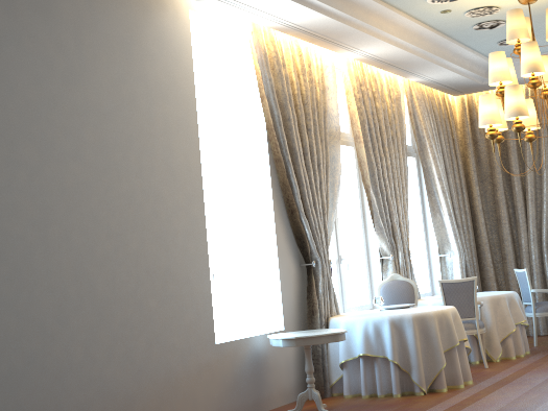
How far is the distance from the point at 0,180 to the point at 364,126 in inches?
259

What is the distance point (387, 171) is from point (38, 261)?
6.78m

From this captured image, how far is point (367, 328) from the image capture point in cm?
995

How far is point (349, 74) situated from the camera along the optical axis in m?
12.4

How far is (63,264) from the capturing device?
7.17m

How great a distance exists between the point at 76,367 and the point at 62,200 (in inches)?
50.6

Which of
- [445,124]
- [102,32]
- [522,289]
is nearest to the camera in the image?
[102,32]

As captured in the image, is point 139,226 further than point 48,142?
Yes

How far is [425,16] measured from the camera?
1125 cm

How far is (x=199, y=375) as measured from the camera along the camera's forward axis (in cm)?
862

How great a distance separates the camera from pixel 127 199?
313 inches

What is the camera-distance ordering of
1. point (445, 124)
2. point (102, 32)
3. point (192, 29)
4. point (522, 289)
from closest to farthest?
point (102, 32) → point (192, 29) → point (522, 289) → point (445, 124)

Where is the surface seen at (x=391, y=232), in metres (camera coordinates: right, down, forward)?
(1.60, 0.35, 12.63)

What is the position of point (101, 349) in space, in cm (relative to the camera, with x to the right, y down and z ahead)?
(-137, 115, 747)

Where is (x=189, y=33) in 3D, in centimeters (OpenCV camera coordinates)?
(-84, -171, 909)

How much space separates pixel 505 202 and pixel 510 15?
18.8 ft

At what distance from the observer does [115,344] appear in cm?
762

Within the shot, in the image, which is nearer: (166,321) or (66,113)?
(66,113)

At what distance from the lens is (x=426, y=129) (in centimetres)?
1424

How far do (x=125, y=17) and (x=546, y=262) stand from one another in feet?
30.2

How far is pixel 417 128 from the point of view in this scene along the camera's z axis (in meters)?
14.3

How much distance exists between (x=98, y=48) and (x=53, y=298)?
2.19 m

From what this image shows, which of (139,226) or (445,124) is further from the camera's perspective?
(445,124)
